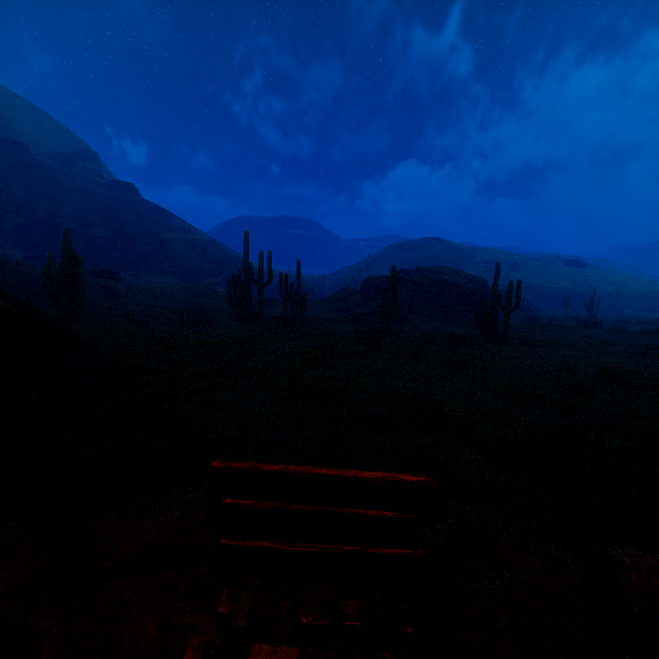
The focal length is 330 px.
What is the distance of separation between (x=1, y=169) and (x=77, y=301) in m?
45.1

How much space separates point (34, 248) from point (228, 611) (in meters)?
47.4

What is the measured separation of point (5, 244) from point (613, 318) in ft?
231

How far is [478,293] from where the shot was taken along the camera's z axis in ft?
90.6

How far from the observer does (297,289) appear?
1977 cm

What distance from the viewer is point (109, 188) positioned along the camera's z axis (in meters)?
53.8

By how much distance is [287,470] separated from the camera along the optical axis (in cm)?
173

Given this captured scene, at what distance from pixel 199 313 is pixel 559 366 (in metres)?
22.0

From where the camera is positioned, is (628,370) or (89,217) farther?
(89,217)

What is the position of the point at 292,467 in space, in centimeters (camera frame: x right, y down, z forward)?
(-19, 73, 174)

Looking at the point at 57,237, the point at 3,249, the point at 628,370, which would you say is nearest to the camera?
the point at 628,370

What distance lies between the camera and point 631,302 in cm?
6119

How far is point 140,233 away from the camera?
47281 millimetres

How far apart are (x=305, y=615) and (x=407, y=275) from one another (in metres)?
32.9

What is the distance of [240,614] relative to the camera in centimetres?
165

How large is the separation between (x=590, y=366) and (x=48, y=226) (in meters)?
52.3

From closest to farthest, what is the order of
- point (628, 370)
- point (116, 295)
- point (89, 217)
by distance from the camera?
point (628, 370), point (116, 295), point (89, 217)

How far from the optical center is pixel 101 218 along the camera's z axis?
44.5 meters

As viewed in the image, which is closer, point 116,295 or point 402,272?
point 116,295

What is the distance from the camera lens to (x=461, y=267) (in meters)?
78.1

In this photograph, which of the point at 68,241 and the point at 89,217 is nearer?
the point at 68,241

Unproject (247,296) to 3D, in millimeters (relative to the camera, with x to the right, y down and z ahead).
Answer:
(-5213, -2131, 20984)

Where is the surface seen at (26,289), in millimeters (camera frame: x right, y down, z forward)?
(-18392, -2404, 19984)
